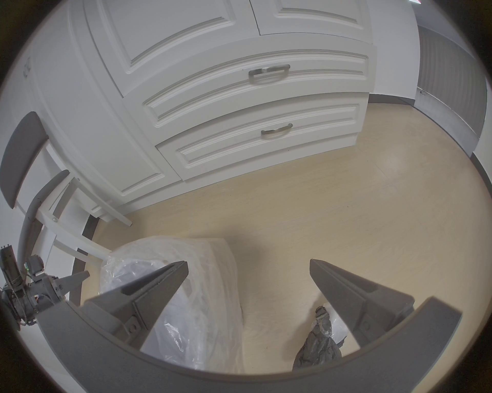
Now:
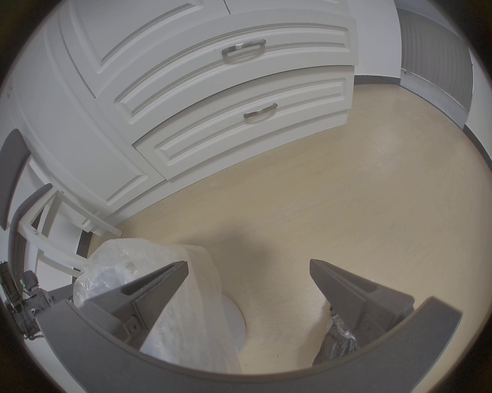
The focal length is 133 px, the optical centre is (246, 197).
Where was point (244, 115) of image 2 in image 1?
[262, 132]
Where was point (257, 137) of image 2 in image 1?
[270, 151]
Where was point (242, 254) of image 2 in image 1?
[246, 256]
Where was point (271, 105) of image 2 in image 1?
[287, 125]
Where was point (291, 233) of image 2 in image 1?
[291, 242]
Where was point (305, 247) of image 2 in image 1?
[301, 256]
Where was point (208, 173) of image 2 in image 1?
[222, 178]
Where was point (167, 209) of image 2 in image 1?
[179, 207]
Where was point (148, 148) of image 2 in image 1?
[170, 150]
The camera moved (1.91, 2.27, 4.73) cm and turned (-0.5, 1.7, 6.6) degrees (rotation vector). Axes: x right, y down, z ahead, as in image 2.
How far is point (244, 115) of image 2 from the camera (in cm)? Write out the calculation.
Match in image 1: (262, 132)
Lens distortion: too large to triangulate
Estimated depth ≈ 35.7 cm
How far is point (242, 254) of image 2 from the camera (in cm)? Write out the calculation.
Match in image 1: (246, 256)
Lens distortion: small
With the camera's turn undone = (246, 256) rotated by (0.5, -1.7, -6.6) degrees = (249, 254)
Shift in x = 249 - 242 = 7 px, too small to triangulate
Estimated depth ≈ 31.2 cm
